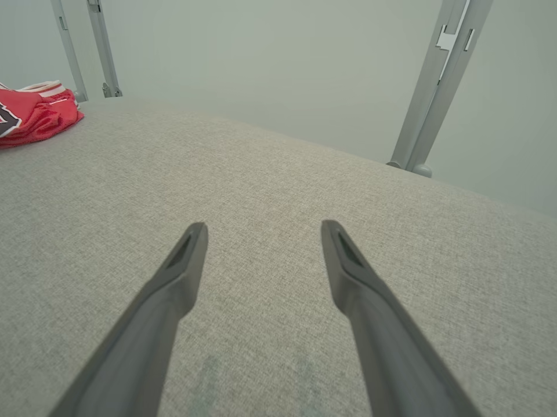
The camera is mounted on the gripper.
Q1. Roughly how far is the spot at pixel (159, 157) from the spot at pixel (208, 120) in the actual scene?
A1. 15.2 centimetres

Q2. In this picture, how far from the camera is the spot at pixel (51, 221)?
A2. 22.3 centimetres

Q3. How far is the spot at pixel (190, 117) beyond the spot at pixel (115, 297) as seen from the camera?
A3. 27.6 centimetres

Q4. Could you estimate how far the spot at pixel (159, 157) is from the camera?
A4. 31.8 centimetres

